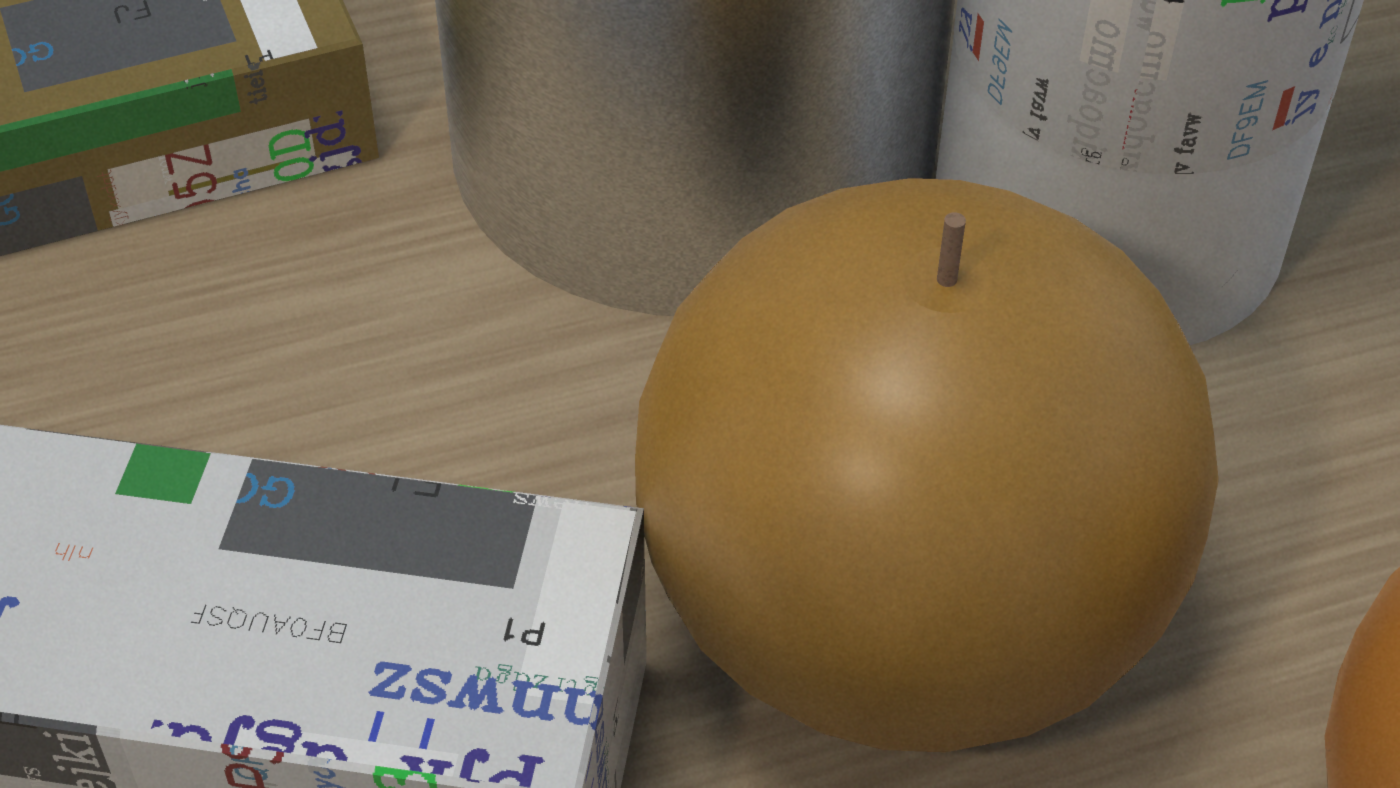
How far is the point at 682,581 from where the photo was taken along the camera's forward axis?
273 mm

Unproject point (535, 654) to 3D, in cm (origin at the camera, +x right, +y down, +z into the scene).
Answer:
(-2.0, 3.2, 26.6)

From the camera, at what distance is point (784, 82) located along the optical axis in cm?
31.8

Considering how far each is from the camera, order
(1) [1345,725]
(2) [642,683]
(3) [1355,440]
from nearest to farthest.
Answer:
(1) [1345,725] → (2) [642,683] → (3) [1355,440]

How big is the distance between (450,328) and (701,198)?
0.05 metres

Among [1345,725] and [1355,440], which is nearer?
[1345,725]

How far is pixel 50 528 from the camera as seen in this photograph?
278mm

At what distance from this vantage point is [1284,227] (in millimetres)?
343

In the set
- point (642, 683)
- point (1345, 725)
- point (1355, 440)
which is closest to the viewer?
point (1345, 725)

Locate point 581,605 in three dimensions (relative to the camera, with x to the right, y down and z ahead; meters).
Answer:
(-0.015, 0.027, 0.270)

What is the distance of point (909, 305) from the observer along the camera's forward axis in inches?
10.20

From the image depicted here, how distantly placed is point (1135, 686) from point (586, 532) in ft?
0.28

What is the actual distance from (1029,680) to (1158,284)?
0.317 ft

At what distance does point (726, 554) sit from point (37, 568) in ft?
0.29

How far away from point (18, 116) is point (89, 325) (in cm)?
3.5

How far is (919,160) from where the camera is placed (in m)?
0.36

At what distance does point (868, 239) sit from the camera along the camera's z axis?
268 millimetres

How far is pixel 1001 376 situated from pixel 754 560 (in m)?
0.04

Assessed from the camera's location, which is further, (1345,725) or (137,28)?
(137,28)

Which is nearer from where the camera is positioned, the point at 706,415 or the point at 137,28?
the point at 706,415

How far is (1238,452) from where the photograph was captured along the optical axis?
0.34 meters

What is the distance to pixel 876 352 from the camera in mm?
256

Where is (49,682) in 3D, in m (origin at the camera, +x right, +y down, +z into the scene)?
(-0.079, 0.035, 0.262)
